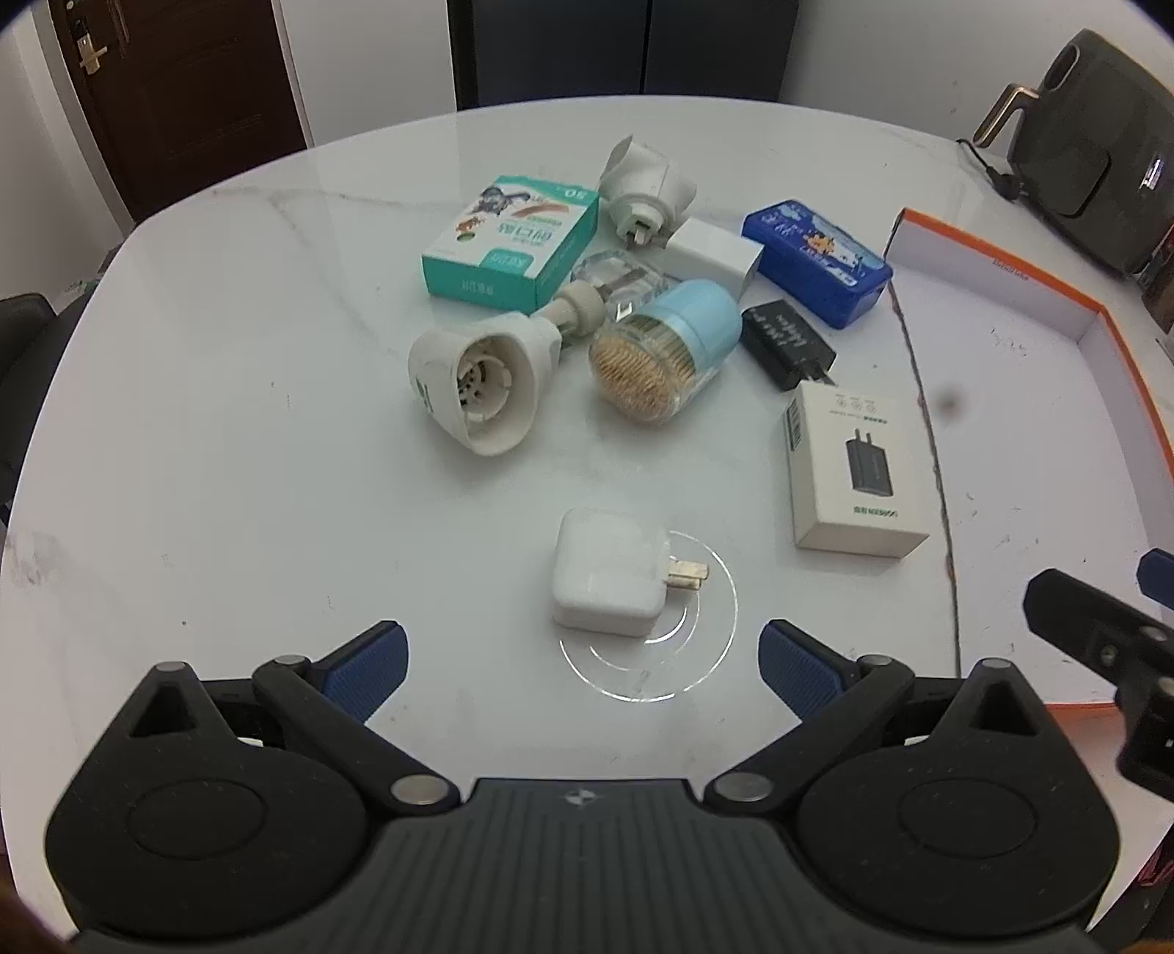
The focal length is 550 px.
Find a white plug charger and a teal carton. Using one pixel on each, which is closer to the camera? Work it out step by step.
White plug charger: at (613, 561), depth: about 19.2 cm
Teal carton: at (515, 243), depth: about 27.1 cm
Depths: 19.2 < 27.1
Answer: white plug charger
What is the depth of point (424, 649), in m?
0.202
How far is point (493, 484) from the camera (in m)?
0.238
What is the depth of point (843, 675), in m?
0.096
